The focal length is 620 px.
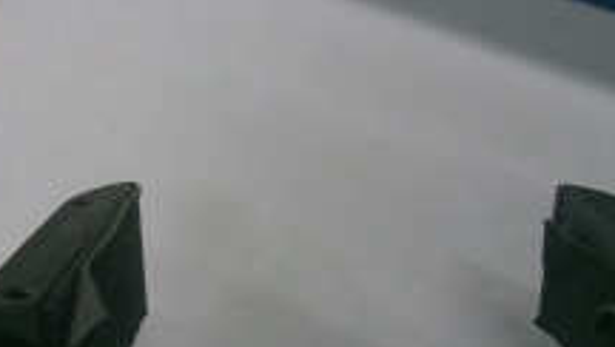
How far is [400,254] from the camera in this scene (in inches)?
4.89

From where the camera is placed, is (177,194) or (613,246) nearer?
(613,246)

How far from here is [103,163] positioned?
0.460 feet

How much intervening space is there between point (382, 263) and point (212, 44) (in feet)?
0.237

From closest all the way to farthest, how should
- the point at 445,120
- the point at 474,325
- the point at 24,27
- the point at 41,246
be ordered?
the point at 41,246 < the point at 474,325 < the point at 445,120 < the point at 24,27

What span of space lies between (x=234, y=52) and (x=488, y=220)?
0.073 meters

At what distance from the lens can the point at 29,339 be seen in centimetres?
6.3

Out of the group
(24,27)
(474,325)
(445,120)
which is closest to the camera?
(474,325)

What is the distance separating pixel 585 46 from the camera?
0.485 ft

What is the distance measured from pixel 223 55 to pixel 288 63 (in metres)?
0.017

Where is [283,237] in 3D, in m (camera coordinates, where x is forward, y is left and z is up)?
(0.128, 0.005, -0.013)

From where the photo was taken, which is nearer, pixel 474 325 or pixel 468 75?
pixel 474 325

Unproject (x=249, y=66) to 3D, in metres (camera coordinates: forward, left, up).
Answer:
(0.152, 0.014, 0.026)

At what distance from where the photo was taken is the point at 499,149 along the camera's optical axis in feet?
0.444

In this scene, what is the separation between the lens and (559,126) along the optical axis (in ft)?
0.450

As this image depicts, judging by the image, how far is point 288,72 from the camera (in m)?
0.150

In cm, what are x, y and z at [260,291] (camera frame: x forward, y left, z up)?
(12.2, 0.9, -2.3)

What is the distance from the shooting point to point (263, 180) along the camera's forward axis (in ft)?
0.443

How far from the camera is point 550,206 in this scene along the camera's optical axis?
128 millimetres

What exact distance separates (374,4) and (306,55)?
24 millimetres

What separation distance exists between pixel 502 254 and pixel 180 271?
0.064 metres

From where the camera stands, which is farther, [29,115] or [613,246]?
[29,115]

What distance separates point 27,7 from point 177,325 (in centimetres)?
10.5
